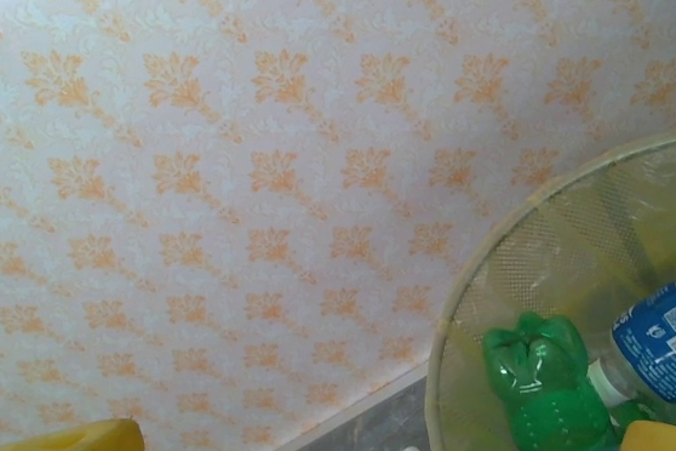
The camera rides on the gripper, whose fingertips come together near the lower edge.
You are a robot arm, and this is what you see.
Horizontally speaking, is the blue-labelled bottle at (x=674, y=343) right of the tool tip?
yes

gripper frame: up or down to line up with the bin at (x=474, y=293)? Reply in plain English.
For pointing at the bin at (x=474, y=293), the required vertical shift in the tool frame is down.

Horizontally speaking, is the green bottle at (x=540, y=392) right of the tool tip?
yes

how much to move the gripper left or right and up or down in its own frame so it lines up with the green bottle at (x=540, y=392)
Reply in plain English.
In the gripper frame, pointing the fingers straight at the green bottle at (x=540, y=392) calls for a shift of 9.1 cm right and 11.2 cm down.

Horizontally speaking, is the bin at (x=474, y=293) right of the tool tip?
yes

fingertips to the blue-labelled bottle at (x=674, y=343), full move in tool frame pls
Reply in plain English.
Shift 16.5 cm right, 8.4 cm down and 15.1 cm forward.

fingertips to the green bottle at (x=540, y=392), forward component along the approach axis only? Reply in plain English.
14.4 cm from the fingertips.

